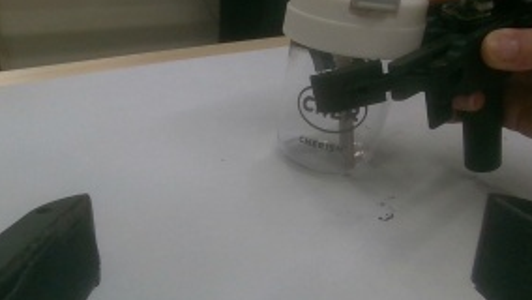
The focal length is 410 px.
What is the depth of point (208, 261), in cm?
20.2
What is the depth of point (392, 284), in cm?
20.1
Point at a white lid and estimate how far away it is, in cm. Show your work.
Location: (353, 19)
Edges: (287, 11), (424, 27)
Apparent size = sqrt((424 - 287)**2 + (27 - 11)**2) = 138 px
True size ~ 7.6 cm
Depth = focal length * true size / apparent size = 410 * 7.6 / 138 = 22.6 cm
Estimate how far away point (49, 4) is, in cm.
134.3
